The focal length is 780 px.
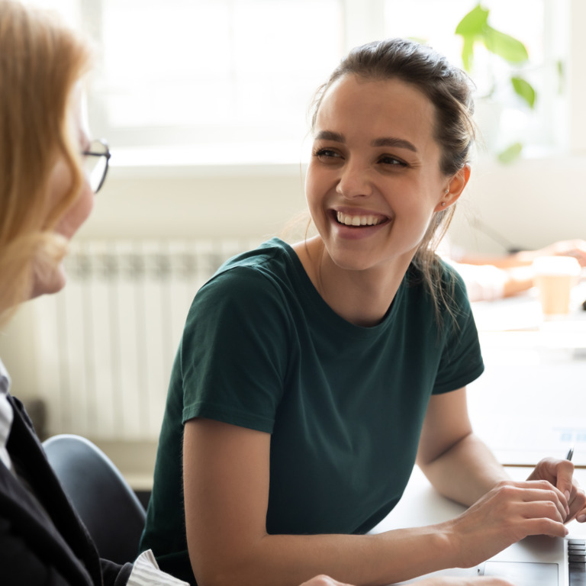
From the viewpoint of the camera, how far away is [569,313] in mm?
1820

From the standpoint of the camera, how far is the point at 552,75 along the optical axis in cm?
252

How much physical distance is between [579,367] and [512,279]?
1.39 feet

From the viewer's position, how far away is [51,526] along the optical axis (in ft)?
2.49

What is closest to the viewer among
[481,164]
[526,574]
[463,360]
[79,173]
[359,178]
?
[79,173]

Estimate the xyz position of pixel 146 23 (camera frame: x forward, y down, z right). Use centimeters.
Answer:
(281, -97, -52)

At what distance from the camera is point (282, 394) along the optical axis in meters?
1.00

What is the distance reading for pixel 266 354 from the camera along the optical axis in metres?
0.96

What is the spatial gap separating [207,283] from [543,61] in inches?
74.3

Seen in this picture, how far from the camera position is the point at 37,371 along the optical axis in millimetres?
2799

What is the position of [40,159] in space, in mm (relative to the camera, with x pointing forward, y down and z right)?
(663, -113, -213)

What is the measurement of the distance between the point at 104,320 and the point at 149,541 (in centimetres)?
167

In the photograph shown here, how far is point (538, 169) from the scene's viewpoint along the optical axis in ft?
7.92

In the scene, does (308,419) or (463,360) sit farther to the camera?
(463,360)

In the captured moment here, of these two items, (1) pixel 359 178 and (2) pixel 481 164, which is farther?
(2) pixel 481 164

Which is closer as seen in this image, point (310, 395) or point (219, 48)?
point (310, 395)

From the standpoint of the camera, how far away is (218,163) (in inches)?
103

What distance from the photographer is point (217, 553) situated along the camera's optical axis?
905mm

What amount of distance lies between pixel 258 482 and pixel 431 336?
415mm

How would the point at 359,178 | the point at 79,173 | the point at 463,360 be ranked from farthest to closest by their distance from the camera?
the point at 463,360 > the point at 359,178 > the point at 79,173

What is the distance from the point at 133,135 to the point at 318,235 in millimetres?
1864

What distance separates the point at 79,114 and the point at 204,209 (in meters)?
1.91

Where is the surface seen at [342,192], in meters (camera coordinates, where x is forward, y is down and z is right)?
(1.08, -0.14, 0.07)
